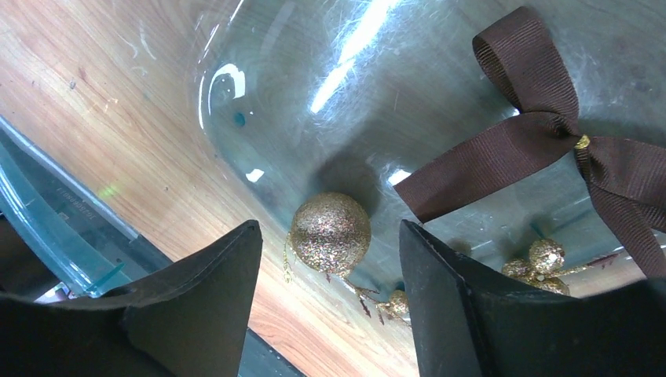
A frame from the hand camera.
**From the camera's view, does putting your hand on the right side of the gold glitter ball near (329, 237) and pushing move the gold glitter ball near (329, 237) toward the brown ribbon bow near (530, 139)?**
No

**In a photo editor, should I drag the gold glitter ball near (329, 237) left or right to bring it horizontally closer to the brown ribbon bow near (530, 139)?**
Right

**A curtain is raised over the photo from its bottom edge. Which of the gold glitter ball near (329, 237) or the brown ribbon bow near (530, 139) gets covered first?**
The gold glitter ball

